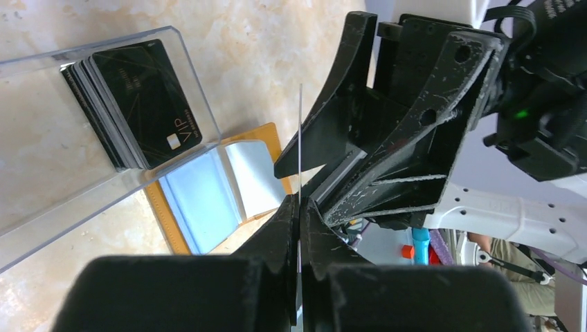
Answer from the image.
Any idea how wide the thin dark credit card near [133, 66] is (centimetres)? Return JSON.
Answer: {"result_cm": 5.0}
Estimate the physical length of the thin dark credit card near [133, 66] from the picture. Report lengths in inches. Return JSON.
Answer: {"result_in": 3.4}
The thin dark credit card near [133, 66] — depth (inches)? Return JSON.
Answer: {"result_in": 8.4}
